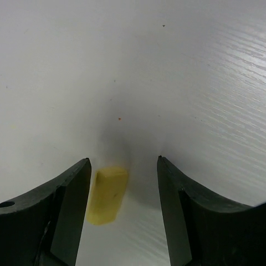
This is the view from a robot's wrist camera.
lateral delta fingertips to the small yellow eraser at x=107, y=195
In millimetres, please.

left by 11 mm

